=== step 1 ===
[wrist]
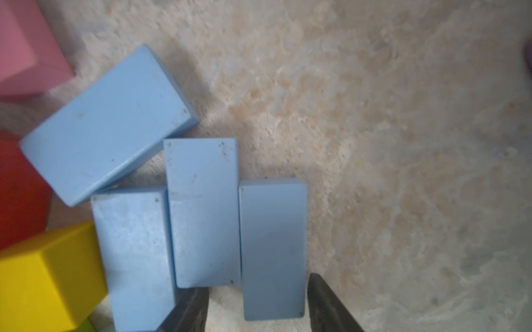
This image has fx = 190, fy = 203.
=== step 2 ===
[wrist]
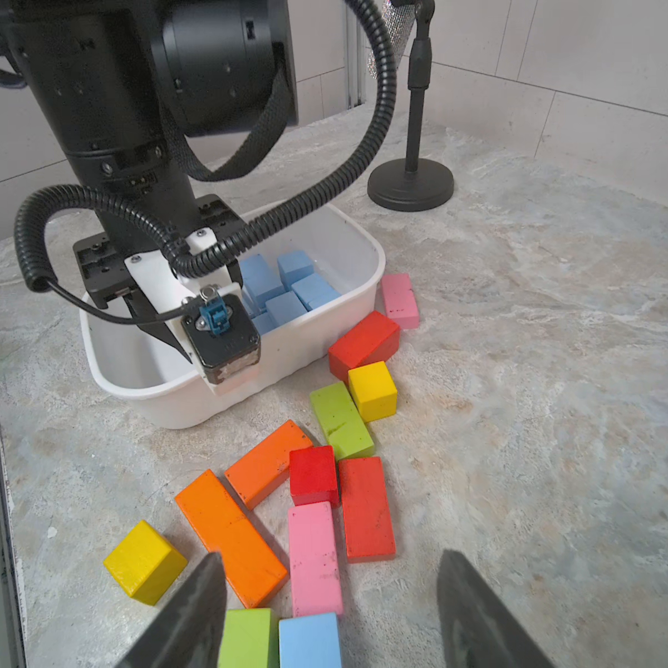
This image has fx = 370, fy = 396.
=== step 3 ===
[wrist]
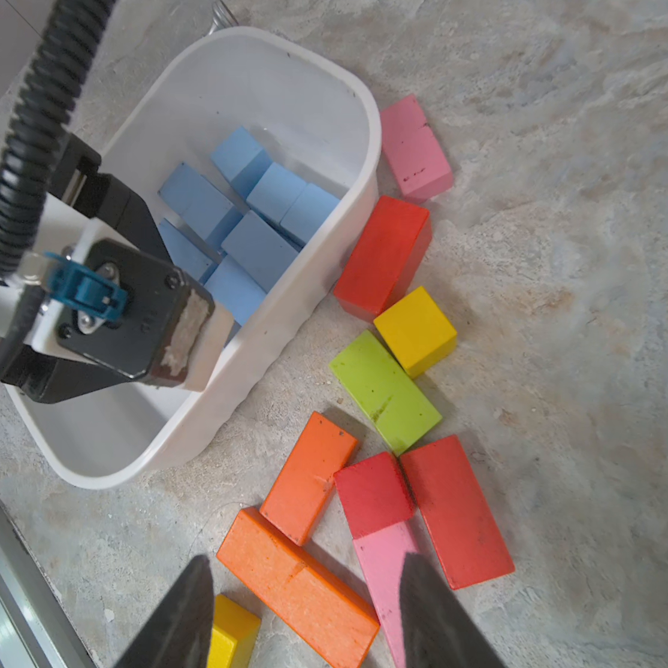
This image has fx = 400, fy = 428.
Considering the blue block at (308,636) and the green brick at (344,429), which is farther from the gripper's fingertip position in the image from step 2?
The green brick.
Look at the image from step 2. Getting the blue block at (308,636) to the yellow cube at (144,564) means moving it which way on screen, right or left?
Left.
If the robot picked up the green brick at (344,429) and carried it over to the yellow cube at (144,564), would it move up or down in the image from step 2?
Down.
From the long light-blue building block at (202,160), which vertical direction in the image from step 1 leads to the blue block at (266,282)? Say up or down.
Down.
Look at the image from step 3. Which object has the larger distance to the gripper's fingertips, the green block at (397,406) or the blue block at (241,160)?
The blue block.
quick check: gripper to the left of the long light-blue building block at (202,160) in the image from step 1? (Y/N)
N.
